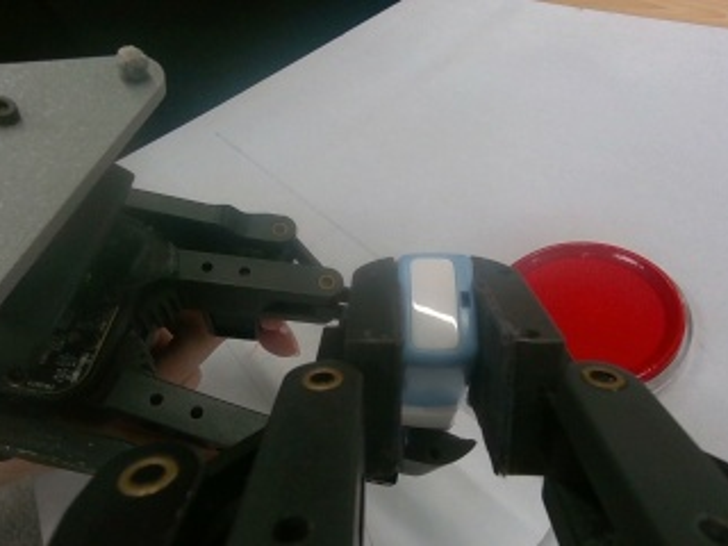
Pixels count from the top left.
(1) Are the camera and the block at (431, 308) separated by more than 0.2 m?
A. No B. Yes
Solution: A
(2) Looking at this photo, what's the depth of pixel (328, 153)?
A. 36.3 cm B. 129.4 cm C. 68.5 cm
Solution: A
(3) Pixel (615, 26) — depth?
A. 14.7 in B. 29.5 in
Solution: A
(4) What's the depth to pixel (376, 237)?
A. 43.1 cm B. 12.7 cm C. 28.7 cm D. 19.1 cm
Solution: C
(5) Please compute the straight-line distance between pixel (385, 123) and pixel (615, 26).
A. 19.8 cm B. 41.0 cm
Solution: A
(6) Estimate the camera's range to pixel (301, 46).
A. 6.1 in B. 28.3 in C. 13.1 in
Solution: B
